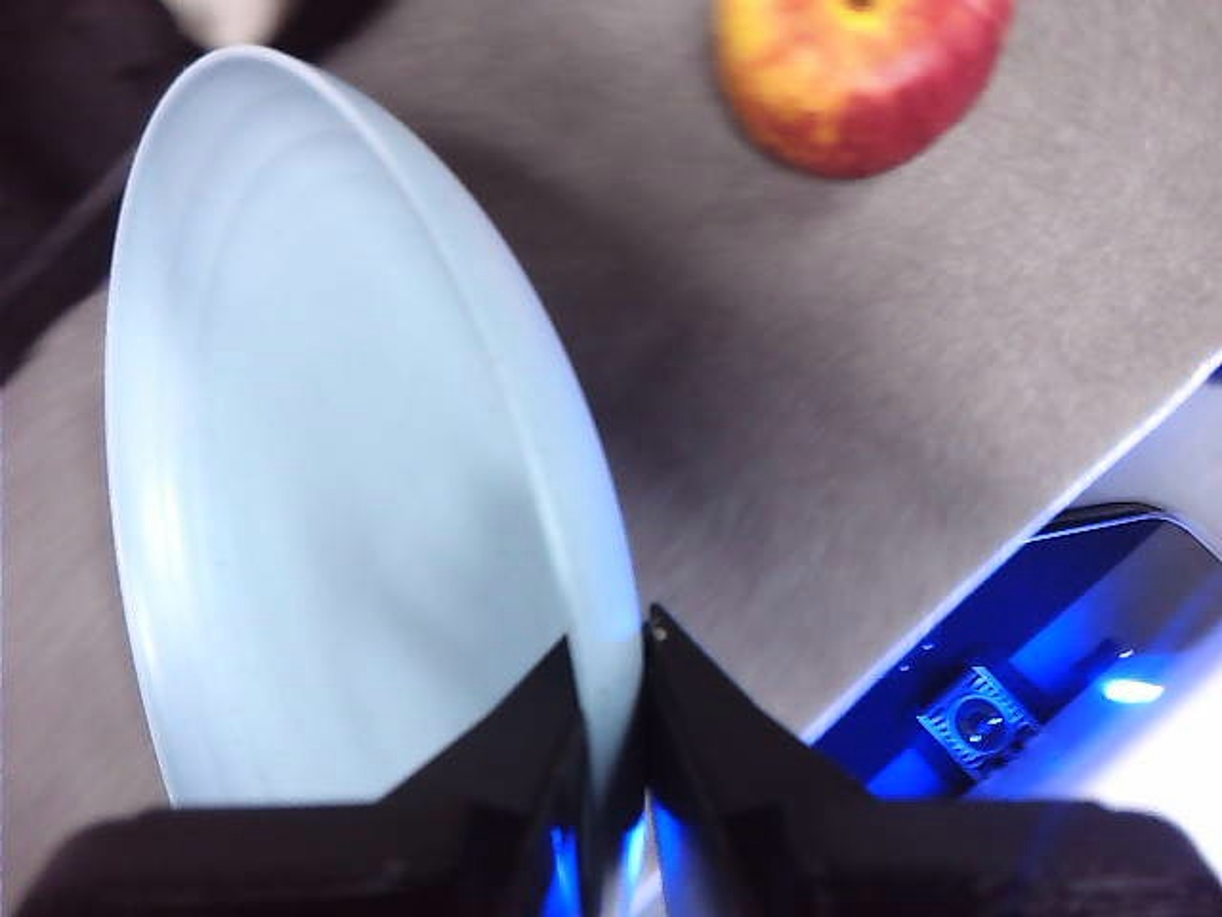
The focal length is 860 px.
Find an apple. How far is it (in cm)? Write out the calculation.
Location: (842, 86)
Edges: (724, 88), (982, 88)
Span in pixels = 982 - 724 = 258 px
Physical span ≈ 6.0 cm
Depth = focal length * physical span / span in pixels = 860 * 6.0 / 258 = 20.0 cm
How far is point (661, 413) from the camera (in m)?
0.252
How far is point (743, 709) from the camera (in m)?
0.097
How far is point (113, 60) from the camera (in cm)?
30.9
